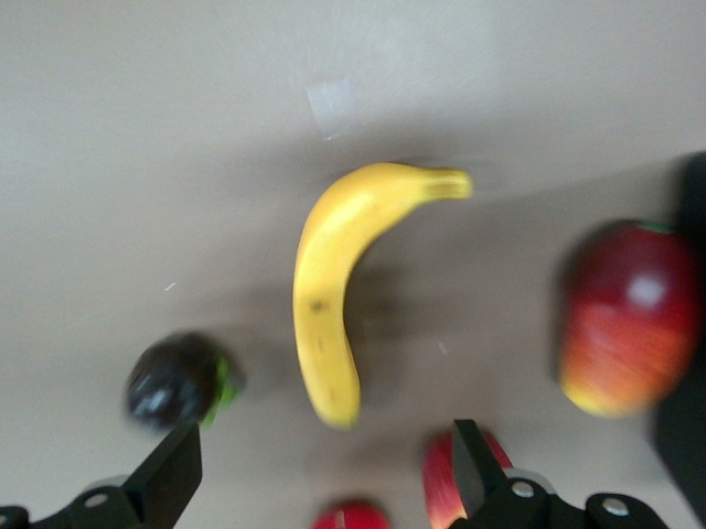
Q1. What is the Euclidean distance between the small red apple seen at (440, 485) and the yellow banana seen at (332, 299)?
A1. Straight line: 0.148m.

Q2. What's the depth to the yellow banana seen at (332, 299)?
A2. Around 0.251m.

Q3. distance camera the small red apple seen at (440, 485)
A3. I'd estimate 0.283m.

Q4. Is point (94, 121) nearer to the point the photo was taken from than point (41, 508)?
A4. Yep

